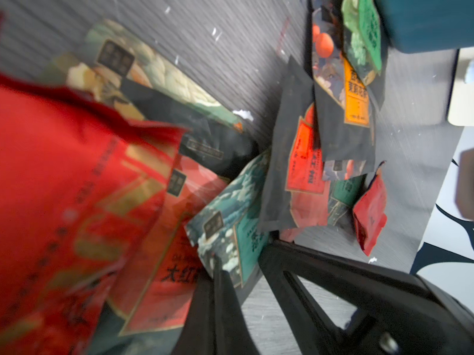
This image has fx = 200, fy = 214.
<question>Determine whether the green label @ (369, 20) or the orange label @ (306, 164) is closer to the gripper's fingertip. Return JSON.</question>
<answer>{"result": "orange label"}</answer>
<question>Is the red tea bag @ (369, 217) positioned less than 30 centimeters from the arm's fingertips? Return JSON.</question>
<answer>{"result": true}</answer>
